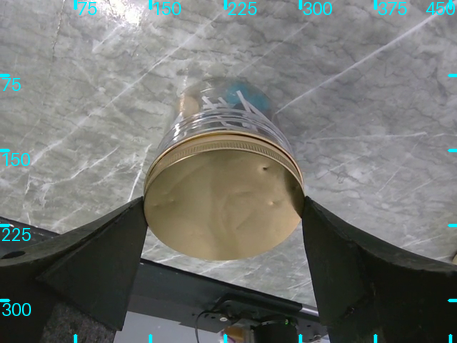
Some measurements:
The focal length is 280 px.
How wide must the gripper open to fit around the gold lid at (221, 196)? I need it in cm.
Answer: Roughly 7.7 cm
